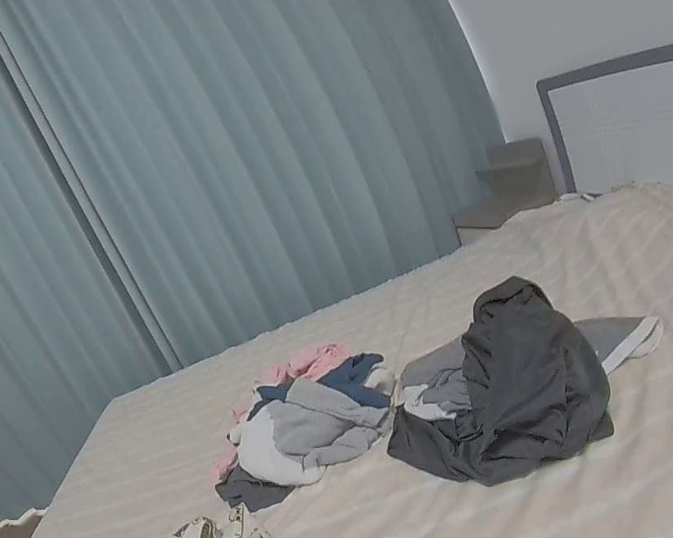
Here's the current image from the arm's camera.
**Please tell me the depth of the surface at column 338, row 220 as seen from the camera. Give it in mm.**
1770 mm.

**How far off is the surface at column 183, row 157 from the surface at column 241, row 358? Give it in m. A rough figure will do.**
0.80 m.

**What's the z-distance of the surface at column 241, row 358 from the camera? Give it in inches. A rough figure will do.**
52 in.

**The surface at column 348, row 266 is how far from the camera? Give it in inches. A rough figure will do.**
71 in.

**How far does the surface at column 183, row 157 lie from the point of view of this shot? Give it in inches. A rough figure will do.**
61 in.

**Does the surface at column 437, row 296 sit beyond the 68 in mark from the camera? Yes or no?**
No.

